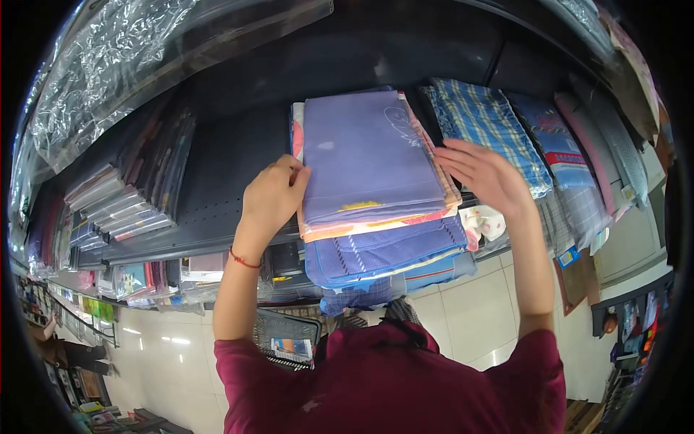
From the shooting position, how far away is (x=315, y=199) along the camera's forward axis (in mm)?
314

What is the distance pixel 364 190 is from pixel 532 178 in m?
0.34

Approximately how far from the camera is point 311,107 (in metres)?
0.40

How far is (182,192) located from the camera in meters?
0.39

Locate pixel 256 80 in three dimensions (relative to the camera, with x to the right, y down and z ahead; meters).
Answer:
(-0.257, -0.385, 0.520)

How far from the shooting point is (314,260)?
294 millimetres

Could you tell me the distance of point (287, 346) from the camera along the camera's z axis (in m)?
0.94

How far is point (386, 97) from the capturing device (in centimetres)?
39.9

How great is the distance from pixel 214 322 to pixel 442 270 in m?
1.07

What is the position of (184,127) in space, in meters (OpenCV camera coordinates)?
(-0.386, -0.208, 0.400)

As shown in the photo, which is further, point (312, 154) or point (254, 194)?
point (312, 154)

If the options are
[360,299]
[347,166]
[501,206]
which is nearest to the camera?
[501,206]

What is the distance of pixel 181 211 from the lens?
0.37 m

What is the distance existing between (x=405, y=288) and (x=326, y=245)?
0.89 metres

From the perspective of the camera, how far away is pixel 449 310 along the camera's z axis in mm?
1281

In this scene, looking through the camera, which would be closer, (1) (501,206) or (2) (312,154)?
(1) (501,206)

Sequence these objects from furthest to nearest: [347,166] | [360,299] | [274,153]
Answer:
[360,299] → [274,153] → [347,166]

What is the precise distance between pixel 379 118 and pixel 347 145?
3.40 inches

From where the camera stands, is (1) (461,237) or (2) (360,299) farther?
(2) (360,299)

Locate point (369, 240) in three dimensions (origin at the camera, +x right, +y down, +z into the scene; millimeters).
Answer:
(34, 37, 303)

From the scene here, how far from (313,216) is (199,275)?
0.41 metres

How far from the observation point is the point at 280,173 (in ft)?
0.89

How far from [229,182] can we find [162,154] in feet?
0.53
